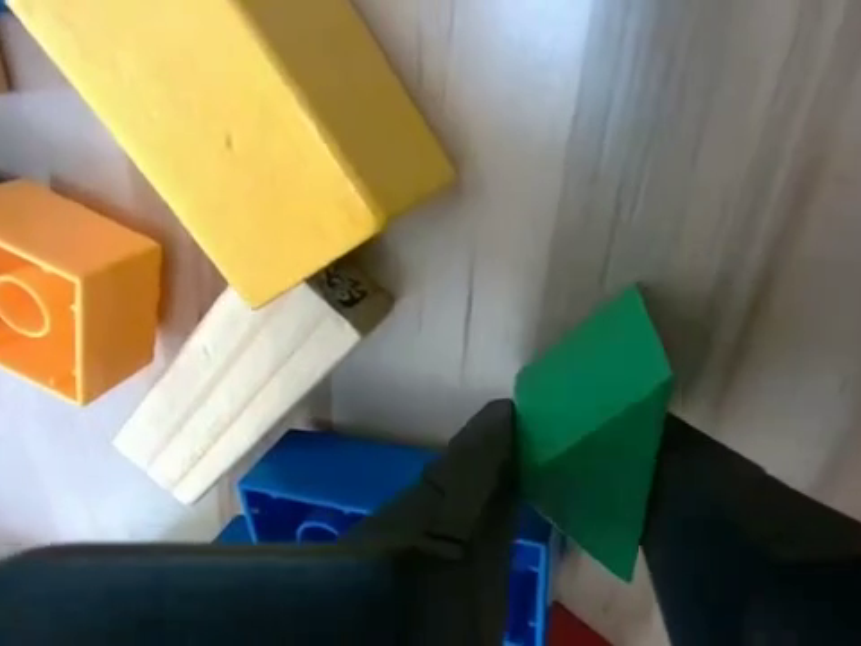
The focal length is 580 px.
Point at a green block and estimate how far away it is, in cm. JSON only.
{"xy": [591, 422], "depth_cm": 8.5}
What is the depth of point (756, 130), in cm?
8.9
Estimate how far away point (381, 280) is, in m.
0.116
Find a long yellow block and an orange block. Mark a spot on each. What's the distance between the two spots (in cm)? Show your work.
Long yellow block: at (230, 133), depth ≈ 7.5 cm
Orange block: at (34, 295), depth ≈ 10.8 cm
Gap in the image plane ≈ 5.7 cm
Depth gap = 10.8 − 7.5 = 3.3 cm
Total distance = √(gap in the image plane² + depth gap²) = √(5.7² + 3.3²) = 6.6 cm
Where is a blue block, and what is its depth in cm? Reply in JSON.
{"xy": [323, 503], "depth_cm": 11.5}
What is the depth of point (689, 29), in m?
0.084
